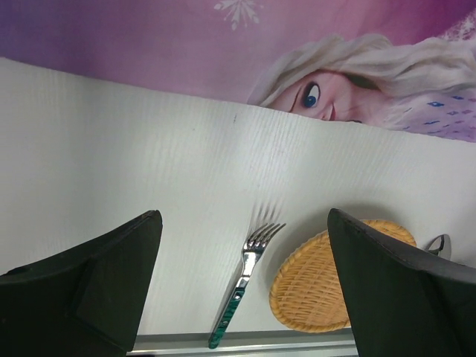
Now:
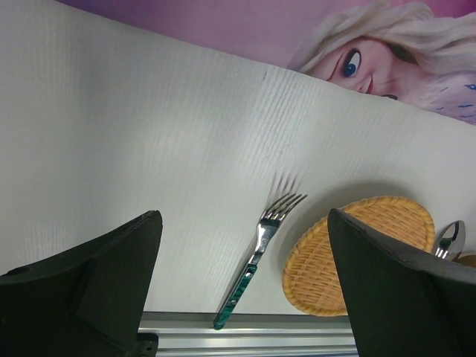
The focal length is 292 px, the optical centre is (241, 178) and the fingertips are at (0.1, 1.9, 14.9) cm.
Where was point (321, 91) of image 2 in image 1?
[285, 123]
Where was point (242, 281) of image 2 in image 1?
[231, 304]
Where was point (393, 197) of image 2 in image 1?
[371, 220]
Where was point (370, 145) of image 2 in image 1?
[342, 169]
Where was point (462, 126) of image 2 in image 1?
[433, 141]
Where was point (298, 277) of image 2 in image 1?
[286, 298]
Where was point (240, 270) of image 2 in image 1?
[229, 293]
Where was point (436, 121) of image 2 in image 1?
[407, 140]
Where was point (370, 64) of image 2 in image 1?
[330, 94]
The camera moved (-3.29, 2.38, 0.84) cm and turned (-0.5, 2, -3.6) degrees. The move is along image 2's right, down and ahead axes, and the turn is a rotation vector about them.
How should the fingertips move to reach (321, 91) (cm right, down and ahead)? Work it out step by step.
In image 1: (285, 123)
Lens distortion: small
Without the rotation = (285, 123) rotated by (0.5, -2, 3.6) degrees = (278, 123)
Disparity in x = 278 - 321 = -43 px
Pixels from centre = 278 - 241 = 37 px
Depth = (focal length * move right - pixels from centre * move ahead) / disparity = (292 * (-3.29) - 37 * 0.84) / (-43) = (-960.68 - 31.08) / (-43) = -991.76 / (-43) = 23.1 cm
Right of the camera = (x - centre x) * depth / focal length = (321 - 241) * 23.1 / 292 = 6.3 cm
Down from the camera = (y - centre y) * depth / focal length = (91 - 178) * 23.1 / 292 = -6.9 cm
Offset = (right, down, depth) - fingertips = (6.3, -6.9, 23.1) - (0.1, 1.9, 14.9) = (6.2, -8.8, 8.2) cm
Between the fingers? no
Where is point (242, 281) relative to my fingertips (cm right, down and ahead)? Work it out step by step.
In image 1: (231, 304)
Lens distortion: small
Without the rotation = (231, 304) rotated by (0.5, -2, 3.6) degrees = (213, 300)
Disparity in x = 213 - 242 = -29 px
Pixels from centre = 213 - 241 = -28 px
Depth = (focal length * move right - pixels from centre * move ahead) / disparity = (292 * (-3.29) - (-28) * 0.84) / (-29) = (-960.68 - (-23.52)) / (-29) = -937.16 / (-29) = 32.3 cm
Right of the camera = (x - centre x) * depth / focal length = (242 - 241) * 32.3 / 292 = 0.1 cm
Down from the camera = (y - centre y) * depth / focal length = (281 - 178) * 32.3 / 292 = 11.4 cm
Offset = (right, down, depth) - fingertips = (0.1, 11.4, 32.3) - (0.1, 1.9, 14.9) = (0.0, 9.5, 17.4) cm
Between the fingers? no
